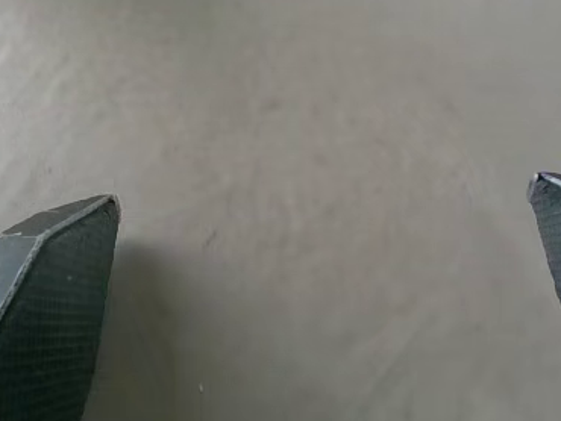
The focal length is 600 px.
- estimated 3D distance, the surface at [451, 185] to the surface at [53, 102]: 8.5 cm
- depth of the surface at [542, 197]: 9.9 cm
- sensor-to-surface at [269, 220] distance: 11.6 cm
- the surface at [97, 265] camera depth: 9.0 cm
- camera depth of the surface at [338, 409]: 9.9 cm
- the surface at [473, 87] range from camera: 14.5 cm
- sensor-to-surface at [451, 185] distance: 12.6 cm
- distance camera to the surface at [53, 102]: 12.4 cm
